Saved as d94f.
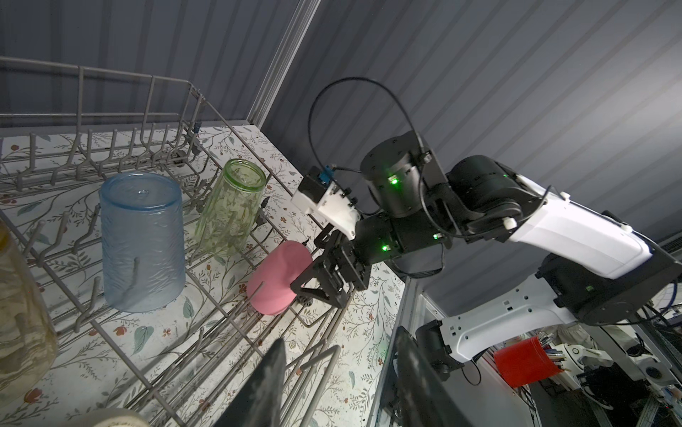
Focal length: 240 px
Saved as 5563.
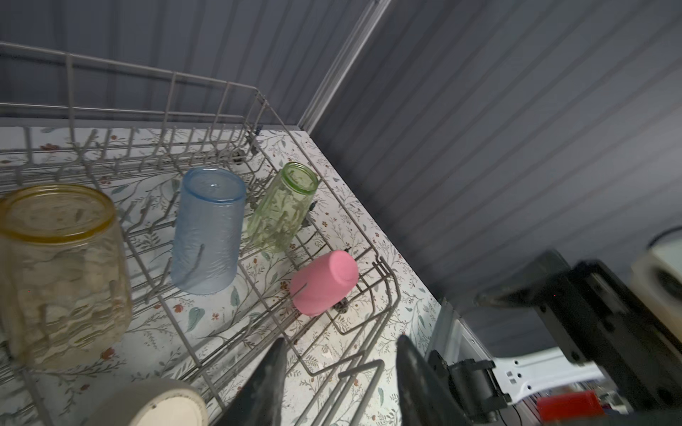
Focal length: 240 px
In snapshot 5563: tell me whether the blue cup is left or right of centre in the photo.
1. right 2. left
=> 2
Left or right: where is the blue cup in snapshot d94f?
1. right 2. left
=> 2
